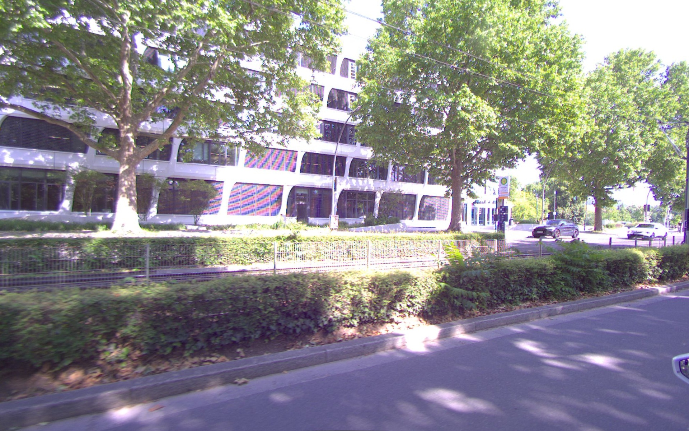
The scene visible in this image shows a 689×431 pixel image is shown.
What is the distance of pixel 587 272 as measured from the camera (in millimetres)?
7457

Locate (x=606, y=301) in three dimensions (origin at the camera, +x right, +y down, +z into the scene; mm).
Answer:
(5117, 1575, 6971)

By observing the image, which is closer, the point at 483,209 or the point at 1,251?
the point at 1,251

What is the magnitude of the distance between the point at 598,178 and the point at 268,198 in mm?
35787

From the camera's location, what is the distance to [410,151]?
2988 centimetres

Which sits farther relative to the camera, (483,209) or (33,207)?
(483,209)

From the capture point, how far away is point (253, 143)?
2542cm

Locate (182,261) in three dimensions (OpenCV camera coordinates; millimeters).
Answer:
(-4633, 1166, 9936)

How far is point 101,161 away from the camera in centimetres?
2815

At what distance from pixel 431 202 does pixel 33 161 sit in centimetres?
3959

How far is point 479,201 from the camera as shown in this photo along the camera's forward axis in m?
71.7

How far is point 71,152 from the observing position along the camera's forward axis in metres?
27.3

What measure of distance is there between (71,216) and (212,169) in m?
12.1

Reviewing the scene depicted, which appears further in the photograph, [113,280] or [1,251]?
[1,251]

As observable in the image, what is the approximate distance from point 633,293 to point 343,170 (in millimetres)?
32950

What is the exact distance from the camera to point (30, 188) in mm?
31398

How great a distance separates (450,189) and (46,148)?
3268 centimetres

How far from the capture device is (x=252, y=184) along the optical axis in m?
34.5

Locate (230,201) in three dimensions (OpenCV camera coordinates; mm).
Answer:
(-11044, -1544, 33516)

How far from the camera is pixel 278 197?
117 feet

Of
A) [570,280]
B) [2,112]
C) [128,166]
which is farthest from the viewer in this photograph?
[2,112]

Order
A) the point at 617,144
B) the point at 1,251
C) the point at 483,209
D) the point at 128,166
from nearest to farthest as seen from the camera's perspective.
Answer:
the point at 1,251, the point at 128,166, the point at 617,144, the point at 483,209

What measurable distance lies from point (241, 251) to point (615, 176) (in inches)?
1651
